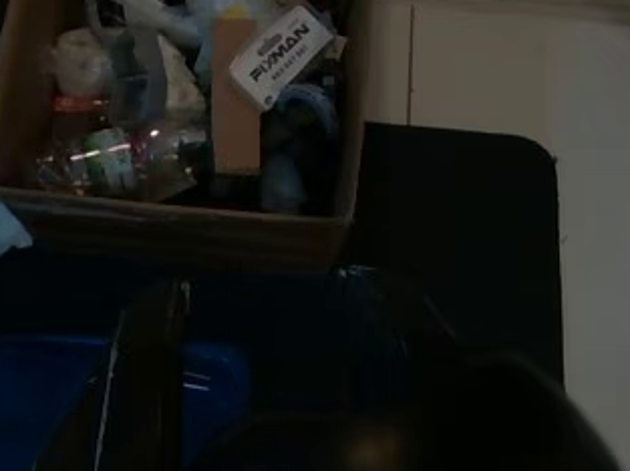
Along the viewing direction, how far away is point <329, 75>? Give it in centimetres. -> 68.3
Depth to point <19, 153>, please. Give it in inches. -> 24.7
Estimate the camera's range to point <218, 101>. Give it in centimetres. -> 65.2
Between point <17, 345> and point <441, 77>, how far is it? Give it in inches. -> 19.0
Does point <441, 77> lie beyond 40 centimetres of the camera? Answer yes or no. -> yes
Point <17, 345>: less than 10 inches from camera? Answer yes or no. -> no
